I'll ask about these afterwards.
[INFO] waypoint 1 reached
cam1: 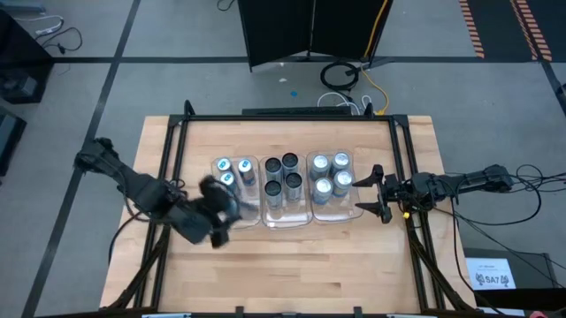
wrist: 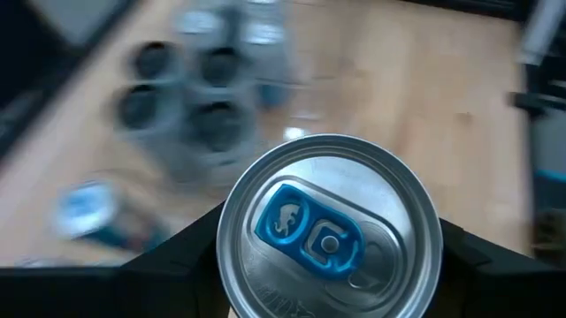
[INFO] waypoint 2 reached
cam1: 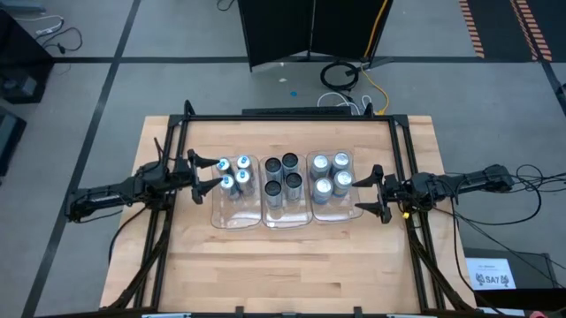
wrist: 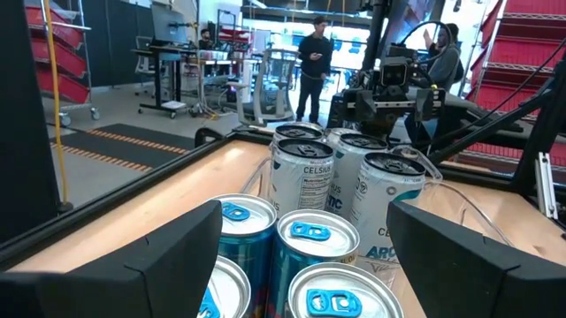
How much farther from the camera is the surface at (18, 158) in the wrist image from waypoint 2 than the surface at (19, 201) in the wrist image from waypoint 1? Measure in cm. 83.8 centimetres
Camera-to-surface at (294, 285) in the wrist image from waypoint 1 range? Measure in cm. 7.4 centimetres
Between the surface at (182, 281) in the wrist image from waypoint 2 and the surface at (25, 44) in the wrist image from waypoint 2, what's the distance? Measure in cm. 160.3 centimetres
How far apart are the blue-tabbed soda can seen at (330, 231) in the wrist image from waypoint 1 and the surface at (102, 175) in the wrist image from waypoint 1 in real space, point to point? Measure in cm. 41.8 centimetres
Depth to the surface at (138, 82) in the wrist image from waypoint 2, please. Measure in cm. 526.7 centimetres
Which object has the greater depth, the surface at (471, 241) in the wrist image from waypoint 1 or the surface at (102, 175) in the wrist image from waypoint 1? The surface at (102, 175) in the wrist image from waypoint 1
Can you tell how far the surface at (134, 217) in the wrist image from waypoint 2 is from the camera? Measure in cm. 40.9 centimetres
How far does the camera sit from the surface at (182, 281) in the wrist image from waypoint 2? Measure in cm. 7.5 centimetres
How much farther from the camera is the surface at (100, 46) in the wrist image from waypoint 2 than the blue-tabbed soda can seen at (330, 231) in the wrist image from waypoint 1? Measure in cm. 440.3 centimetres
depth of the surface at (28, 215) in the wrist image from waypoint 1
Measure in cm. 37.1 centimetres
